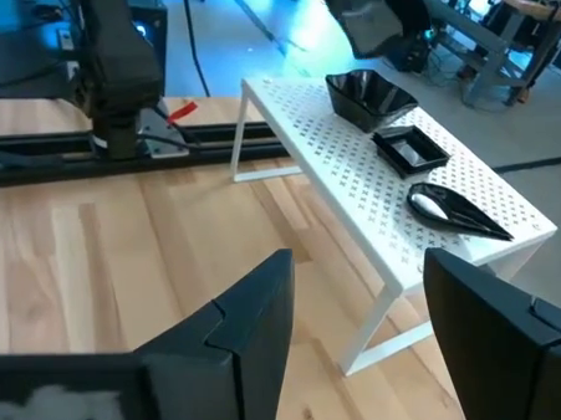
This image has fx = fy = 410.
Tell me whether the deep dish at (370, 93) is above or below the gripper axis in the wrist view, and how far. Up: 0.5 centimetres
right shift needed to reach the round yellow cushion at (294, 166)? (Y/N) Round yellow cushion not visible
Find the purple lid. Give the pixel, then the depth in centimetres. Not in this picture
